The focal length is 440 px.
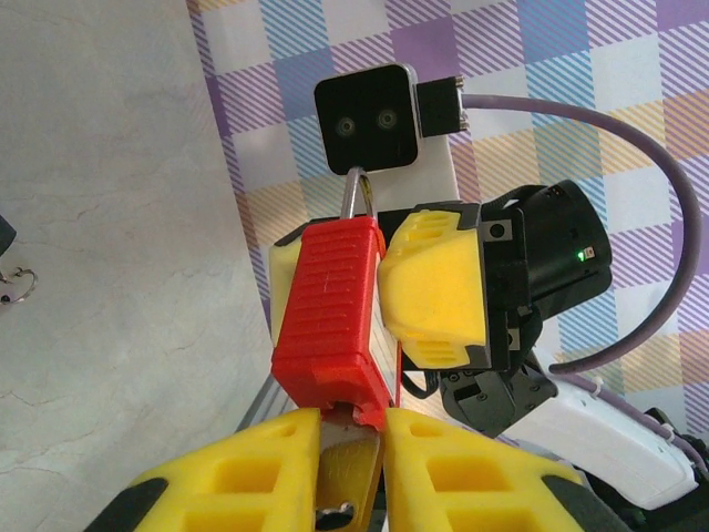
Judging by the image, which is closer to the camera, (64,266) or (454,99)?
(454,99)

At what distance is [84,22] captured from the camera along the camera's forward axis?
0.336 m

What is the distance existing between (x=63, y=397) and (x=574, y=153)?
668 mm

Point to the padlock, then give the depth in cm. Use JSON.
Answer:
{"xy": [331, 316], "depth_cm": 9.3}

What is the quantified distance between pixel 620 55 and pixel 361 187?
621 millimetres

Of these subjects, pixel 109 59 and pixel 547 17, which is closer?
pixel 109 59

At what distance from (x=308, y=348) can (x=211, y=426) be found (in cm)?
37.0

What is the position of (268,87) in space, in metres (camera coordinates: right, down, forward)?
(-0.119, -0.269, 0.647)

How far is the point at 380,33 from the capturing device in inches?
24.42

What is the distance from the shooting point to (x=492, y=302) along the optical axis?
0.177m

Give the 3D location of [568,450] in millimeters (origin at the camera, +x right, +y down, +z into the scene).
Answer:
(167, 139, 326)

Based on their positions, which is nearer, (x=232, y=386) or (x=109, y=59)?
(x=109, y=59)

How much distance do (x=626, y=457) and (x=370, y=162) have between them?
0.313 m

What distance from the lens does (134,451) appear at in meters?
0.300

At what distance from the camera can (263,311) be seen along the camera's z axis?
0.614 metres

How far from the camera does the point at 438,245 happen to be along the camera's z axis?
117mm

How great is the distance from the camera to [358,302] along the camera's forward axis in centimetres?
9.4

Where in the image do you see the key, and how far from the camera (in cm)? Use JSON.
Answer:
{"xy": [350, 466], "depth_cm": 8.5}

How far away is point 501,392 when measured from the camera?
0.275 m
